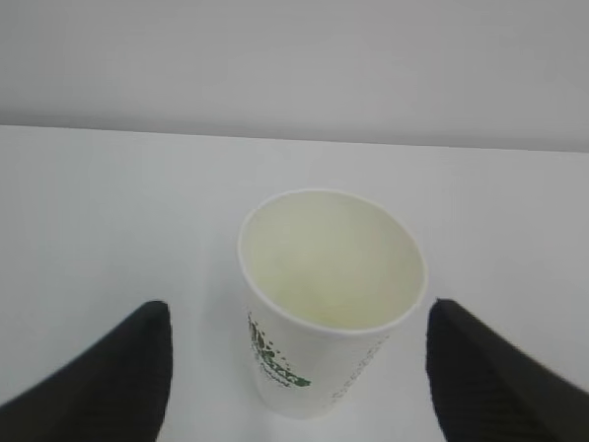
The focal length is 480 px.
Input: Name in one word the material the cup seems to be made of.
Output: Paper
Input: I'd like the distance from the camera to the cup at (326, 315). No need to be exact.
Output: Around 303 millimetres.
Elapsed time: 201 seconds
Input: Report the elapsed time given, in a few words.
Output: 201 seconds
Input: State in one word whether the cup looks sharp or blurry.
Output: Sharp
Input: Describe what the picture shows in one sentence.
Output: A white paper cup with a green leafy pattern stands on a pale surface between two dark, blurry gripper fingers.
